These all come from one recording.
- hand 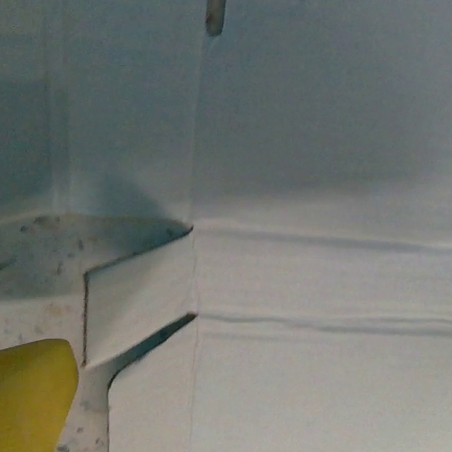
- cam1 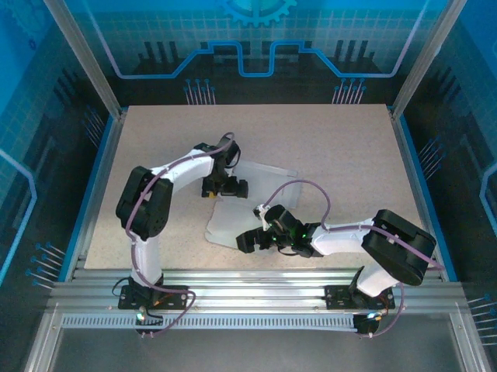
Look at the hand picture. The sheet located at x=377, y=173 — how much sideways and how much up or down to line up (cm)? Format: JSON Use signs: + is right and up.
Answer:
{"right_cm": 2.6, "up_cm": 3.4}
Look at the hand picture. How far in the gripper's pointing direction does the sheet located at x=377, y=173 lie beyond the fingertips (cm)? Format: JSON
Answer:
{"value_cm": 3.2}
